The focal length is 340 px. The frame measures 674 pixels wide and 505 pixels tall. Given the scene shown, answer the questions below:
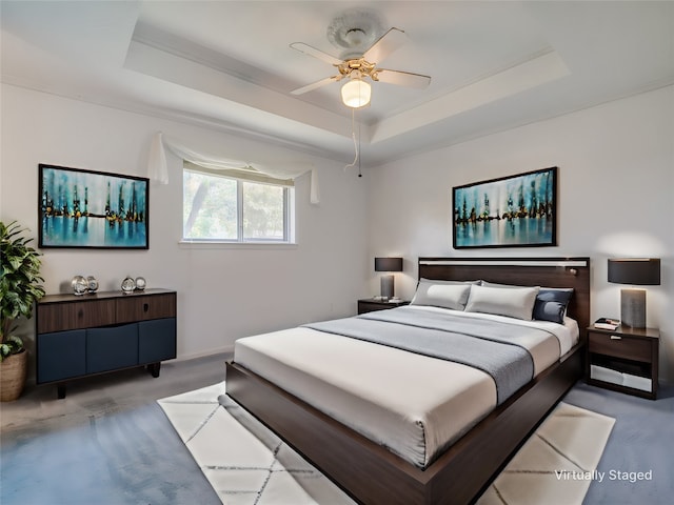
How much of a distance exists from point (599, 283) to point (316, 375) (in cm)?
310

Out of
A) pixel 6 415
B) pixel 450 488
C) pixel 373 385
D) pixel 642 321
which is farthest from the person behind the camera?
pixel 642 321

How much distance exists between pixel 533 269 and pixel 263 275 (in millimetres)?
3223

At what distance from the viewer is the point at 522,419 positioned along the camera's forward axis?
212 centimetres

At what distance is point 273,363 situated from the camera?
2355mm

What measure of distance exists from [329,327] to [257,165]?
7.95ft

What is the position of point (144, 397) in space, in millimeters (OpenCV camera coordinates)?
(-1601, 1206, 2873)

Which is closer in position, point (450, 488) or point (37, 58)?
point (450, 488)

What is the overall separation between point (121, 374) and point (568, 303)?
4.50 metres

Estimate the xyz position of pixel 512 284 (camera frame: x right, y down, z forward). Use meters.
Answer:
(2.01, 0.37, 3.96)

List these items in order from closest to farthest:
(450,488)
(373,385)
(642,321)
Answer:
(450,488) → (373,385) → (642,321)

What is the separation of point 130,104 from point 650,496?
4838 mm

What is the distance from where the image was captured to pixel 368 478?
1.59 meters

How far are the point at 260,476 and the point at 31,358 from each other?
259 centimetres

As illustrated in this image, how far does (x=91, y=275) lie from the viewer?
330 cm

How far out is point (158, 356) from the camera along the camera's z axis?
10.8 feet

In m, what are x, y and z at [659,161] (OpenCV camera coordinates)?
(2.90, -0.82, 3.09)

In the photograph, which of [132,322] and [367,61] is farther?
[132,322]

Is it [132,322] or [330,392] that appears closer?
[330,392]

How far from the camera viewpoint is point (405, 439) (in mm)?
1499

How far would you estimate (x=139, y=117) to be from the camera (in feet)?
11.8

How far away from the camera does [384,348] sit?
2.40 metres

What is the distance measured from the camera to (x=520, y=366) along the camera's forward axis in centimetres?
223
